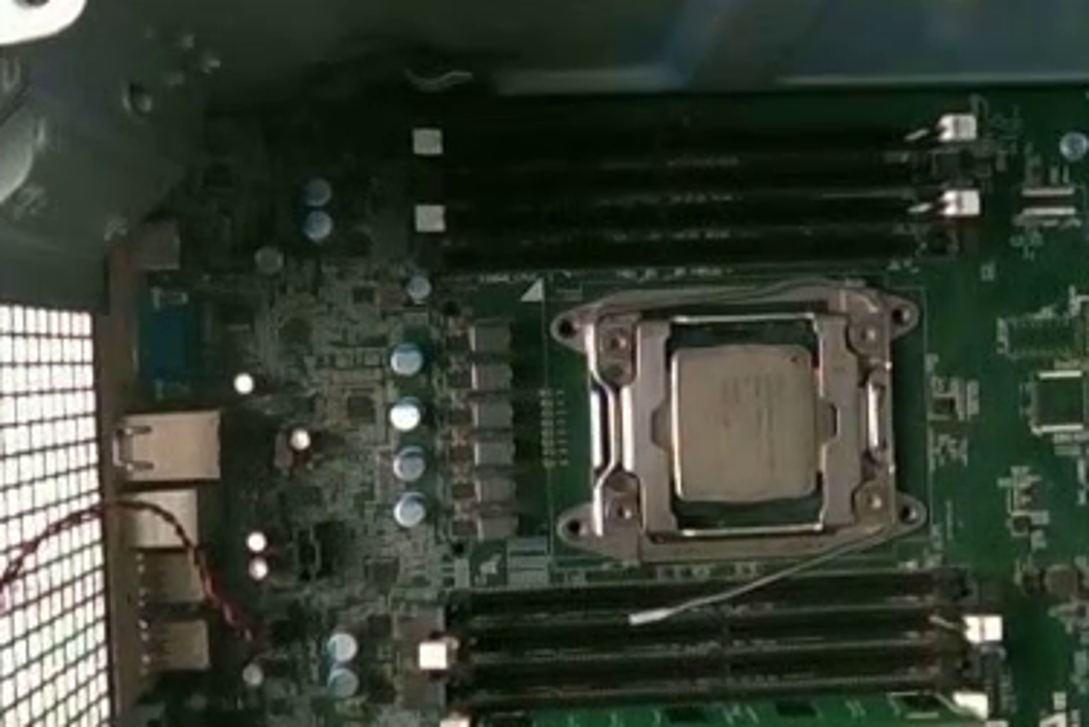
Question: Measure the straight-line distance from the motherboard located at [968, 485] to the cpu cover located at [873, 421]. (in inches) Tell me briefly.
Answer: Around 1.4 inches.

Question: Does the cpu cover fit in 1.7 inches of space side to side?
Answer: nope

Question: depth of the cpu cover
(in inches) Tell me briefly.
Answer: Roughly 12.5 inches.

